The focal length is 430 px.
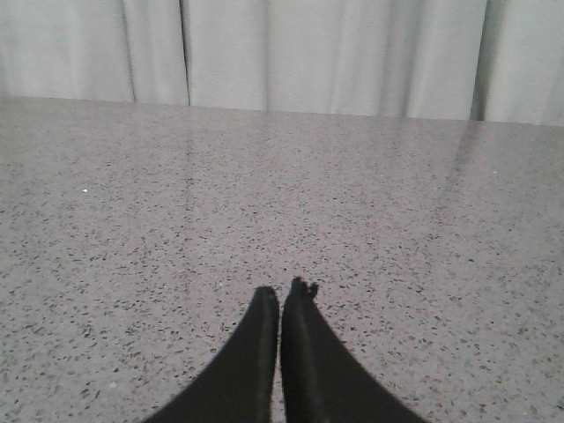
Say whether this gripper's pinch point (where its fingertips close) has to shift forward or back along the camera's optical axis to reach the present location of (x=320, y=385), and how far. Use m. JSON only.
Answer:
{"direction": "back", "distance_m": 0.045}

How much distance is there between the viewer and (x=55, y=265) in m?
0.26

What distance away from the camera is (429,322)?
0.24 m

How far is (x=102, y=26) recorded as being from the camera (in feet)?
1.77

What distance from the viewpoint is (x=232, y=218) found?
32.7cm

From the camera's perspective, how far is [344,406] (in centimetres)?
6.5

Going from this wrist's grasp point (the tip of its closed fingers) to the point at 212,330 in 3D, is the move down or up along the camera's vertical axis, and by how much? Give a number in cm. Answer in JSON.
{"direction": "down", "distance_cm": 3.6}

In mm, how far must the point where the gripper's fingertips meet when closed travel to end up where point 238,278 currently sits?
148

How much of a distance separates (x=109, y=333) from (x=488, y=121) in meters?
0.60

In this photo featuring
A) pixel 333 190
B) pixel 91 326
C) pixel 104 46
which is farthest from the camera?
pixel 104 46

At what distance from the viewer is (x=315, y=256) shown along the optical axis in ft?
0.94

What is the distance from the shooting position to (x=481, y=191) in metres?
0.40

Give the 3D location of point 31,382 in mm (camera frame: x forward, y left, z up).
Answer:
(187, 107, -80)

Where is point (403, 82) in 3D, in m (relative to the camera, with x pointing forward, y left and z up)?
(0.614, -0.170, 0.157)

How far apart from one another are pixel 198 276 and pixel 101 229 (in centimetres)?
8.8

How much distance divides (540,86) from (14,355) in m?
0.67

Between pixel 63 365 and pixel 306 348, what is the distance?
159 mm

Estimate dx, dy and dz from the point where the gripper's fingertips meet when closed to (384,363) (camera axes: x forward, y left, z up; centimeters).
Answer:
(9.4, -4.9, -4.8)

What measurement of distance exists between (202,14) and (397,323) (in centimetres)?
45.2

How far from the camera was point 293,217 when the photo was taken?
1.098 ft

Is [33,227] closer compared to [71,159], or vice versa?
[33,227]

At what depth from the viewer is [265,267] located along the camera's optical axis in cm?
27.3

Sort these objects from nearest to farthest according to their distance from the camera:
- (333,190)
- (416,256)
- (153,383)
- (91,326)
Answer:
1. (153,383)
2. (91,326)
3. (416,256)
4. (333,190)

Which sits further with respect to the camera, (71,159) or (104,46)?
(104,46)

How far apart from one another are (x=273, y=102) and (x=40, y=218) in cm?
38.1

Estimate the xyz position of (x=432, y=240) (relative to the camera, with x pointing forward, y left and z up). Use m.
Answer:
(0.317, -0.109, -0.034)

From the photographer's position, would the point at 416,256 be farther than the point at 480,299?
Yes
